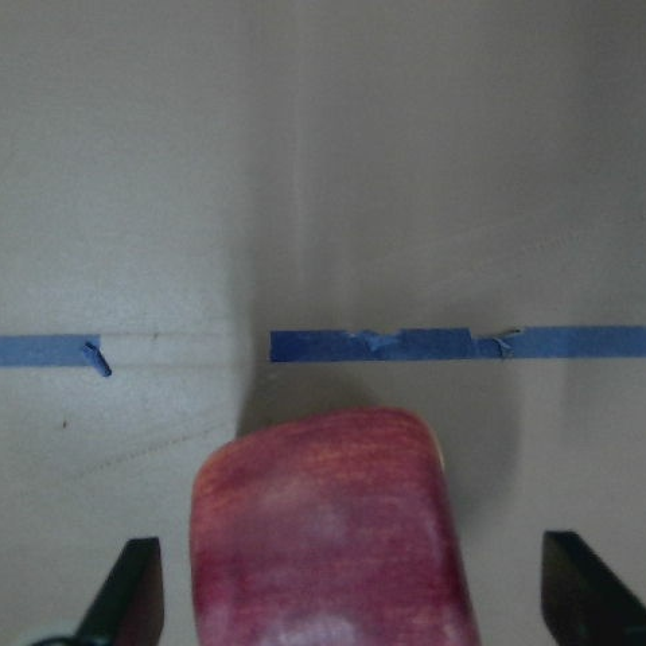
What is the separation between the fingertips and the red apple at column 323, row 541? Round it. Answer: Around 3 cm, I'd say.
